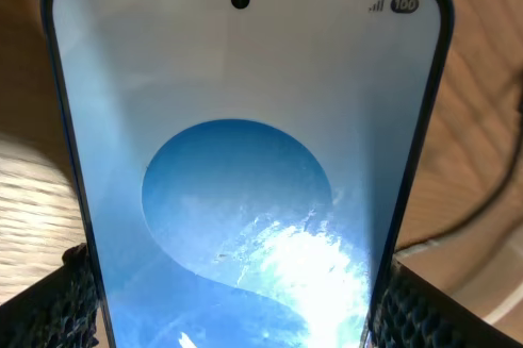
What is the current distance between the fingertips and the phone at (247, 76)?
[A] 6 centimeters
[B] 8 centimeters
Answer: A
